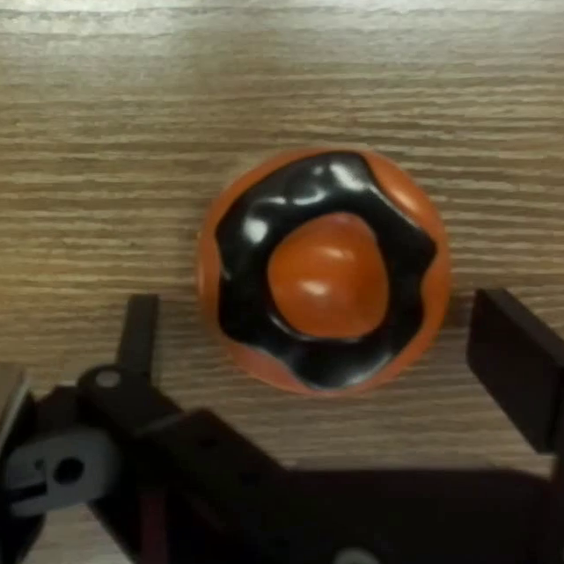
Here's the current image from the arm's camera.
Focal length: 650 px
Let's figure out how wide the donut is.
0.060 meters.
